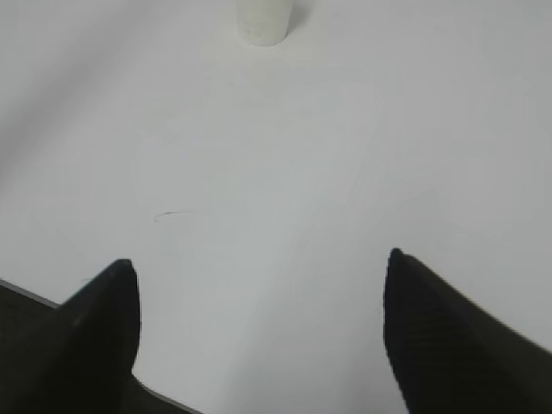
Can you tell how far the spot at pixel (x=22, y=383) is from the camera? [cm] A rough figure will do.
Depth: 7 centimeters.
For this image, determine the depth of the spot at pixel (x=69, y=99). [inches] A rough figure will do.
17 inches or so.
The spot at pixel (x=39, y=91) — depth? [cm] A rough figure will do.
It's 45 centimeters away.
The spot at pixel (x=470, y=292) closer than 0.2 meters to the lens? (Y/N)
N
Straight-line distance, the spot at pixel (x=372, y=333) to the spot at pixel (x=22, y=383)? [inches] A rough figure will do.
Close to 12 inches.
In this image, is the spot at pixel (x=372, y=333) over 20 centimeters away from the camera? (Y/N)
Y
